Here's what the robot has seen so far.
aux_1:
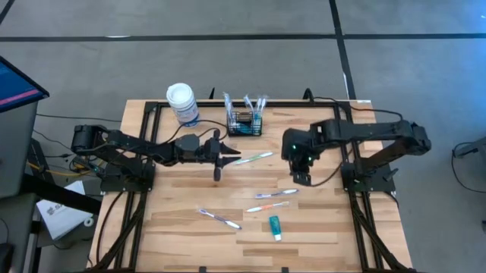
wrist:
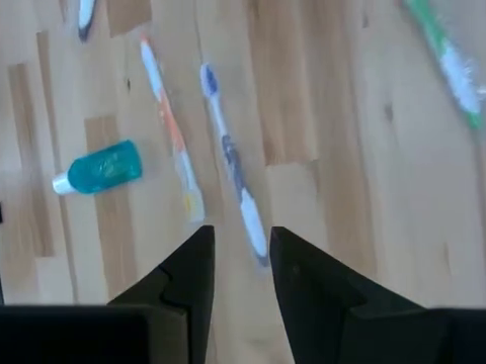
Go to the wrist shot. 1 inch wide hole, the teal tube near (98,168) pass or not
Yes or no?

no

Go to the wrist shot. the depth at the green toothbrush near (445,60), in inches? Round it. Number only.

10

